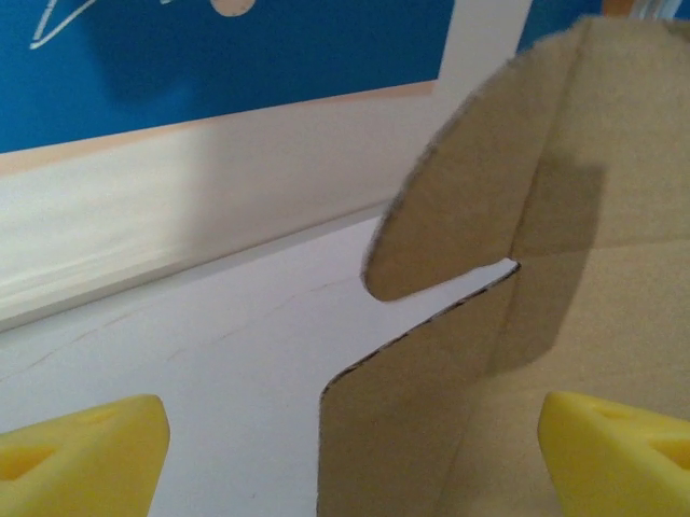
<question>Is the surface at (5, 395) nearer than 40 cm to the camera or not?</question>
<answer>Yes.</answer>
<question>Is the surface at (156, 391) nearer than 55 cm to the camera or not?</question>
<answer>Yes.</answer>
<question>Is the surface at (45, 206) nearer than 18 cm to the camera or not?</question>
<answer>No.</answer>
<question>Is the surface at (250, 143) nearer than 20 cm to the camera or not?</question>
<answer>No.</answer>
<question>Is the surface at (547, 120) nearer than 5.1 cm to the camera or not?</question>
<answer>No.</answer>
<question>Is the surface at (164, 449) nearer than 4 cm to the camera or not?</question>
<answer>No.</answer>
